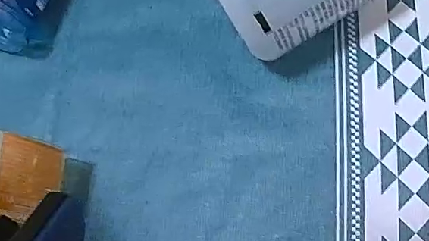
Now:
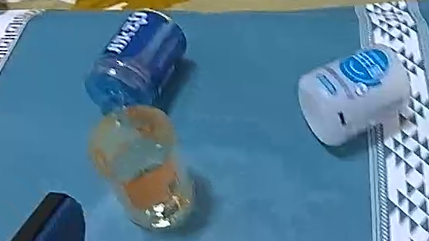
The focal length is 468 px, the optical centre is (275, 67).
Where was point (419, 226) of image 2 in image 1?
[414, 195]
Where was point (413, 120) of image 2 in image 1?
[409, 1]
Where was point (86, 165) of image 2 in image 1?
out of view
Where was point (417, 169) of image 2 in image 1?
[414, 90]
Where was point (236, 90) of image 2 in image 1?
out of view
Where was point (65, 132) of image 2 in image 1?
out of view
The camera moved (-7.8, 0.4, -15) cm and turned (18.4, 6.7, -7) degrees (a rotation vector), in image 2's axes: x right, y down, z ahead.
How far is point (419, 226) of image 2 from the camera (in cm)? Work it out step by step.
Same point in image 1: (414, 195)
Lens distortion: too large to triangulate
Depth: about 32.2 cm
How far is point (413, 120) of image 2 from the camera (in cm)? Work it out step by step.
Same point in image 1: (409, 1)
Lens distortion: too large to triangulate
Depth: about 38.9 cm
